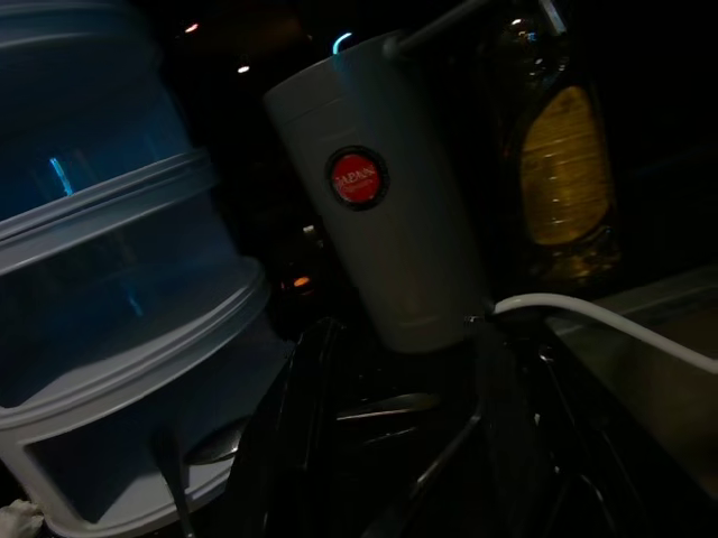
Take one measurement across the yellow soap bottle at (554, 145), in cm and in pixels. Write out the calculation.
True size ≈ 8.5 cm
Edges: (501, 153), (604, 139)
Size in pixels = √((604 − 501)² + (153 − 139)²) = 104 px
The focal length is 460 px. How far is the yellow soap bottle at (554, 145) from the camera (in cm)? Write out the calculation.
Depth = focal length × true size / size in pixels = 460 × 8.5 / 104 = 37.6 cm
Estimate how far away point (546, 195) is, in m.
0.41
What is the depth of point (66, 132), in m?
0.37
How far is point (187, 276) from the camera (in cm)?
43.5
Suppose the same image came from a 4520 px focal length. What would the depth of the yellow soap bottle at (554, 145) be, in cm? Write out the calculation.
Depth = focal length × true size / size in pixels = 4520 × 8.5 / 104 = 369.4 cm
